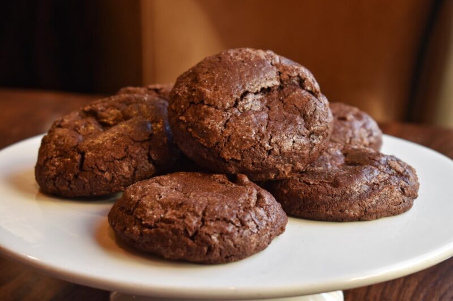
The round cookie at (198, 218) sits 33 cm from the camera.
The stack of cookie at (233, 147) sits 36 cm from the camera.
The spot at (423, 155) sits 46 cm from the camera.
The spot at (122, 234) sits 34 cm from the camera.
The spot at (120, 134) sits 39 cm from the camera.
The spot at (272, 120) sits 38 cm from the camera.
